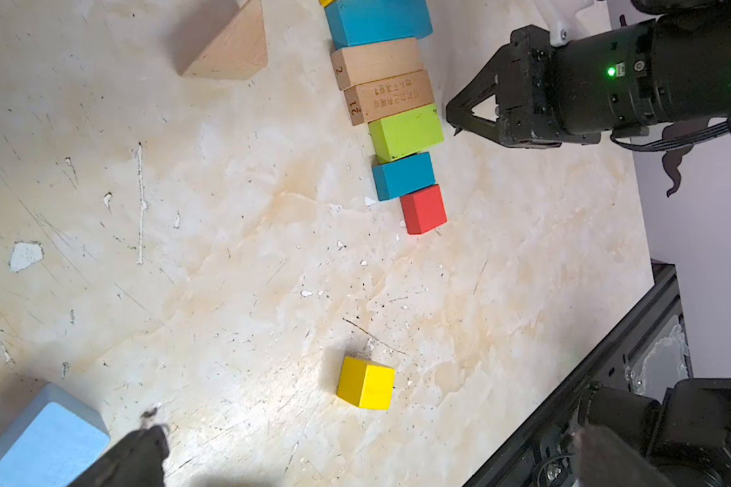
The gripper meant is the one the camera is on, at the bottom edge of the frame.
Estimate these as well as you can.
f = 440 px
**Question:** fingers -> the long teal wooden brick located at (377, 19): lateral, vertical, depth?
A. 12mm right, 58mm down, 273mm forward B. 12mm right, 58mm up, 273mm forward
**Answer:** B

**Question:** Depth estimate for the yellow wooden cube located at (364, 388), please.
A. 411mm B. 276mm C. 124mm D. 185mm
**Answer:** B

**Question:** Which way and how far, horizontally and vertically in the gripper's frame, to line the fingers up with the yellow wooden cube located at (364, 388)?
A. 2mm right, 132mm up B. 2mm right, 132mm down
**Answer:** B

